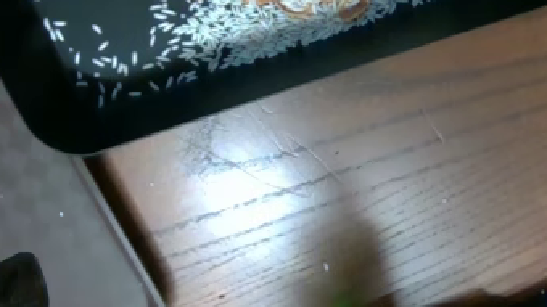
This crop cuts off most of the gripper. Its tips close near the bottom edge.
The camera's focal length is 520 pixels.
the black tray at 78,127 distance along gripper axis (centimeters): 16.7
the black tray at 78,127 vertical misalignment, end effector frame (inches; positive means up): -1.9
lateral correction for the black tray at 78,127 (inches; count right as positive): -4.4
